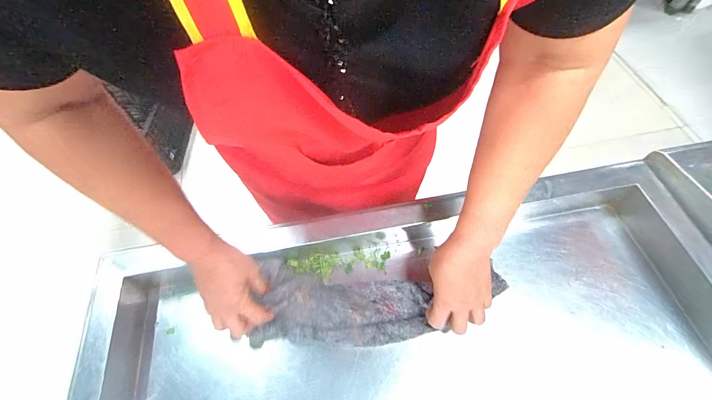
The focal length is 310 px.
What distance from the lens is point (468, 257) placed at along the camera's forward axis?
0.385 metres

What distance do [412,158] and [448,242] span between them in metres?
0.220

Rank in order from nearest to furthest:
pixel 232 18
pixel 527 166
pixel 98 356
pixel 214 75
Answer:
pixel 232 18, pixel 214 75, pixel 527 166, pixel 98 356

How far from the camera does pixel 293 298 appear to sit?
43.0cm

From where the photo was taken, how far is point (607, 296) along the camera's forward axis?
0.473 meters

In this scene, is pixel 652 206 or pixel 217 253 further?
pixel 652 206

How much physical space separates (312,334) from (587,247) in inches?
17.83

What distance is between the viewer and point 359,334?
0.432 metres

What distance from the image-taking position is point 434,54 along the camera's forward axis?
177 millimetres

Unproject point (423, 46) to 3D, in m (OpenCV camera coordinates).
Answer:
(0.038, -0.086, 0.175)

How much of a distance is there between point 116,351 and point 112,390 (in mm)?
45

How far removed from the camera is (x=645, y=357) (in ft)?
1.478

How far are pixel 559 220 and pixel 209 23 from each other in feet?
1.898

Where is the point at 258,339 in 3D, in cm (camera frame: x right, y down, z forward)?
(-14.0, 20.0, 45.1)

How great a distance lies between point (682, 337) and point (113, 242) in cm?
161.8

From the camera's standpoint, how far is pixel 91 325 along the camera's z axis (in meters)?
0.415

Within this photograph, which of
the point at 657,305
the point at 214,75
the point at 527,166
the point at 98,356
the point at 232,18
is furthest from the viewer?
the point at 657,305

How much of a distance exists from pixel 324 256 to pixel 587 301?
0.409 metres

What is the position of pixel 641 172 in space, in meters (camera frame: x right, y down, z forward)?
(0.464, -0.045, 0.511)

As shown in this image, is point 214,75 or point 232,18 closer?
point 232,18

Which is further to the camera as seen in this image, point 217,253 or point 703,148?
point 703,148

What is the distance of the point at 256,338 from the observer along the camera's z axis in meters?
0.452

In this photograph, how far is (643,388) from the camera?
1.448ft
